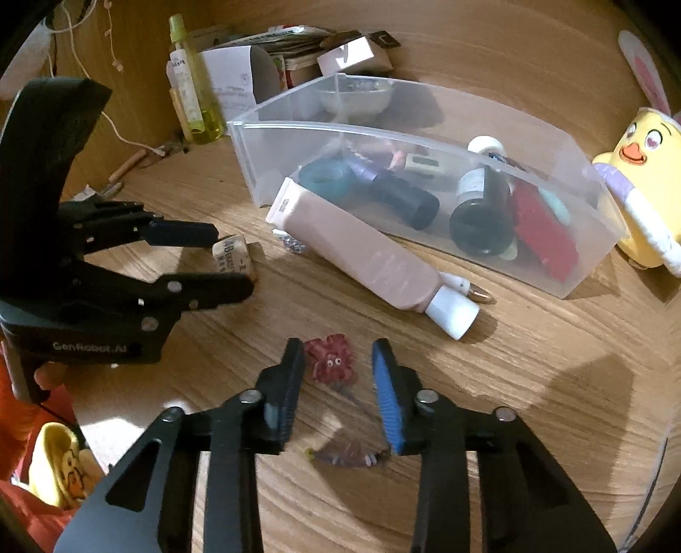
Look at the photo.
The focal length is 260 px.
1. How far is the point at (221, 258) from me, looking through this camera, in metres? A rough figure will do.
I'd say 0.16 m.
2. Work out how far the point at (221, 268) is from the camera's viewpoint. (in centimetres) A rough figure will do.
Its depth is about 15 cm.
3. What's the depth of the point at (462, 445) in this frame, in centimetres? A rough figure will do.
Depth: 5 cm.
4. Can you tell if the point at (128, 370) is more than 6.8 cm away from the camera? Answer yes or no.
yes
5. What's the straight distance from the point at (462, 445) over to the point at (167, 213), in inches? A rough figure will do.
roughly 11 in
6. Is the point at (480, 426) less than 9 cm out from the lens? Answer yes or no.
yes
